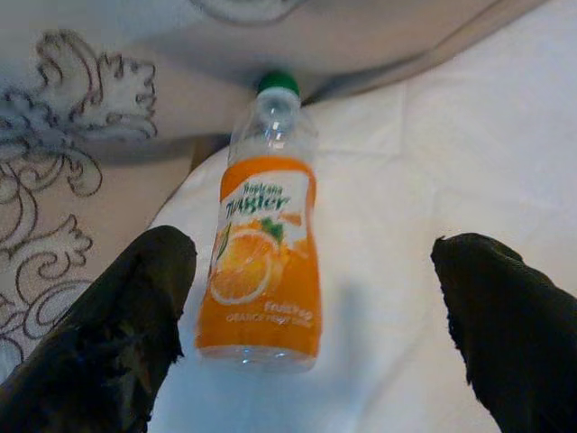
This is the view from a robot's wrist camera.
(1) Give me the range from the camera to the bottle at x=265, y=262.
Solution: 0.172 m.
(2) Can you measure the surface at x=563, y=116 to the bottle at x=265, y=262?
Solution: 0.293 m.
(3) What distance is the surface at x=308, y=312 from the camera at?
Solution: 0.171 m.
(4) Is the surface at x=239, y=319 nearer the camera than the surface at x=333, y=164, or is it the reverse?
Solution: The surface at x=239, y=319.
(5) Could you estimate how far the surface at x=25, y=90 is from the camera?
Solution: 0.152 m.
